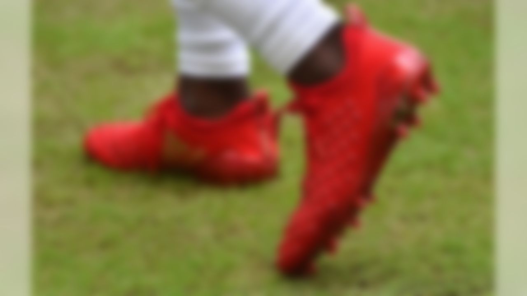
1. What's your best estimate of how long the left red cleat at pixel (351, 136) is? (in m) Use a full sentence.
The true length of the left red cleat at pixel (351, 136), not its pixel size, is 0.27 m.
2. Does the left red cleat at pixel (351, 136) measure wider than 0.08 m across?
Yes.
